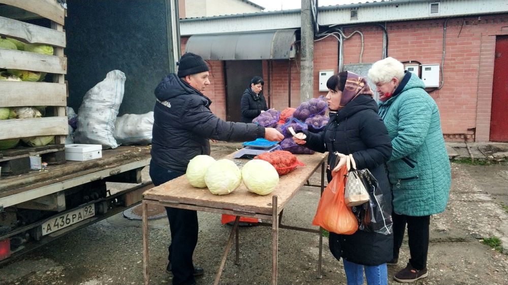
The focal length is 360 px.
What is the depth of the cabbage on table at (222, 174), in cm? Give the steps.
Endpoints: (204, 177), (241, 177)
True size ~ 22.5 cm
Size in the image = 241 - 204 = 37 px
Depth = focal length * true size / size in the image = 360 * 22.5 / 37 = 218.9 cm
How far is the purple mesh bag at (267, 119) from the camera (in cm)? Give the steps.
Endpoints: (252, 119), (279, 119)
True size ~ 26.8 cm
Size in the image = 279 - 252 = 27 px
Depth = focal length * true size / size in the image = 360 * 26.8 / 27 = 357.3 cm
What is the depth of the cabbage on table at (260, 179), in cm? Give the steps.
Endpoints: (241, 177), (279, 177)
True size ~ 23.1 cm
Size in the image = 279 - 241 = 38 px
Depth = focal length * true size / size in the image = 360 * 23.1 / 38 = 218.8 cm
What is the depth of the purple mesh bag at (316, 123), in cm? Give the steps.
Endpoints: (304, 122), (328, 122)
True size ~ 21.6 cm
Size in the image = 328 - 304 = 24 px
Depth = focal length * true size / size in the image = 360 * 21.6 / 24 = 324.0 cm
